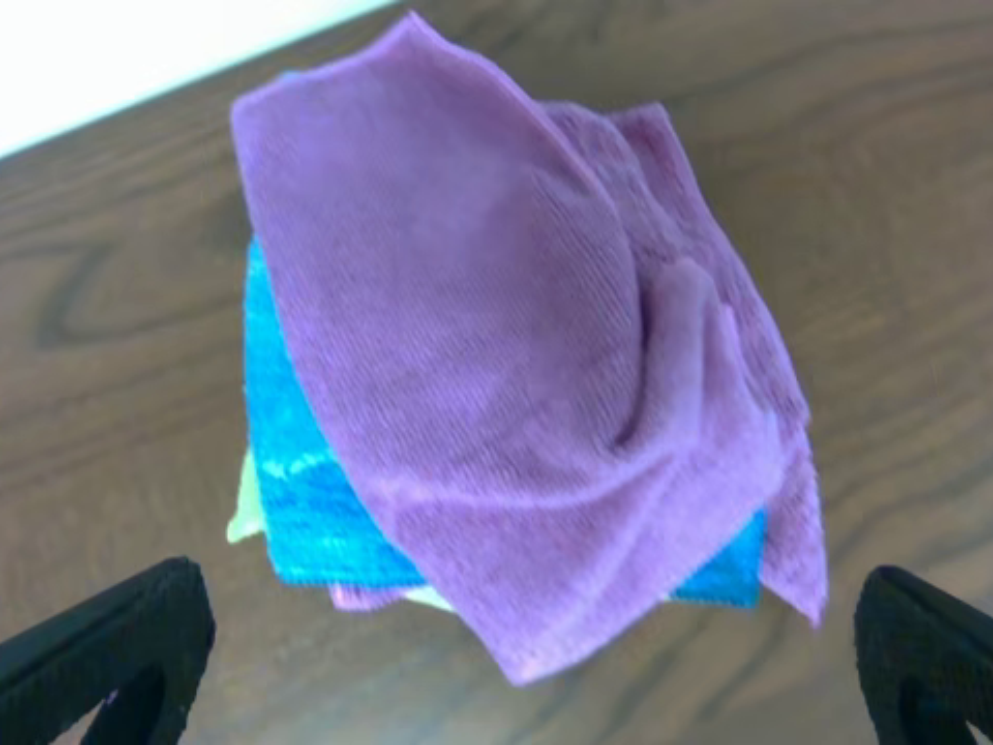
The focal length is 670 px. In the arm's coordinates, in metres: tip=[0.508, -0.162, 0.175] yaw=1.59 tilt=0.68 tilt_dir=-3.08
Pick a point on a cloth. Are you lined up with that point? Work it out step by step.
Cloth: pixel (538, 352)
Spot straight below the gripper: (542, 573)
Error right in the picture ≈ -0.001 m
Error up in the picture ≈ 0.068 m
Picture right, in the arm's axes = (cos(yaw), sin(yaw)) = (cos(1.59), sin(1.59)) = (-0.019, 1.000)
Picture up, in the arm's axes = (-sin(yaw), cos(yaw)) = (-1.000, -0.019)
Move = error right × picture right + error up × picture up = -0.001 × (-0.019, 1.000) + 0.068 × (-1.000, -0.019) = (-0.068, -0.002) m
Goal = tip + move = (0.508, -0.162) + (-0.068, -0.002) = (0.440, -0.164) m
Length of the move = √((-0.068)² + (-0.002)²) = 0.068 m
Lined up (within 0.02 m)? 0.068 ≥ 0.02, so no
